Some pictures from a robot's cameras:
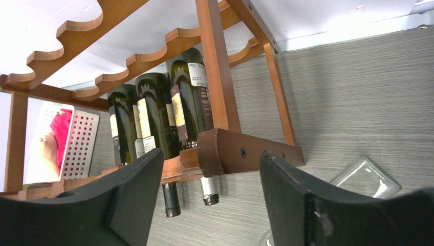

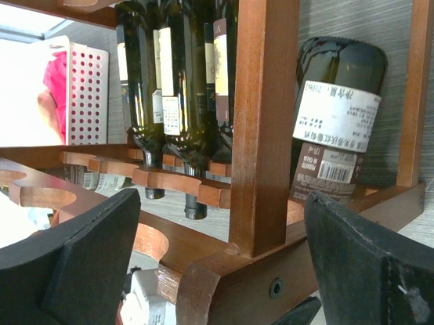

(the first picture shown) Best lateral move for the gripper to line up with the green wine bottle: left.
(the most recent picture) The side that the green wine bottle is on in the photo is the right.
